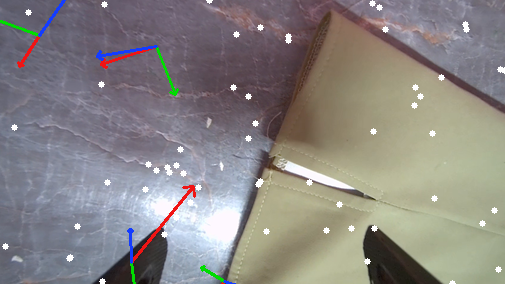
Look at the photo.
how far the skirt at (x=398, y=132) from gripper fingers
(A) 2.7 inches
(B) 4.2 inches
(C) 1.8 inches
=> B
